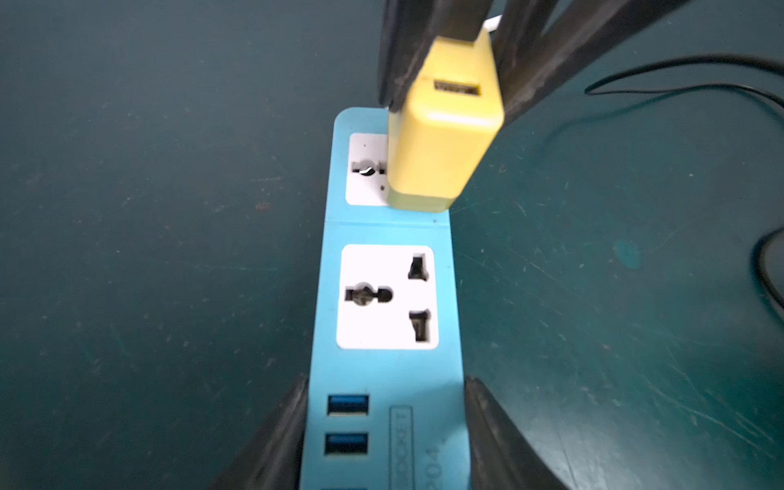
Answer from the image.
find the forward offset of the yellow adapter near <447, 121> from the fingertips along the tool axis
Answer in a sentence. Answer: The approach-axis offset between the TCP and the yellow adapter near <447, 121> is 0.9 cm.
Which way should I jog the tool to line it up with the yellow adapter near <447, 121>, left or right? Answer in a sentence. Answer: To line up with the yellow adapter near <447, 121>, the gripper must shift right.
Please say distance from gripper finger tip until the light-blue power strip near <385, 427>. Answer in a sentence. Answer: From the fingertips, the distance to the light-blue power strip near <385, 427> comes to 1.8 cm.
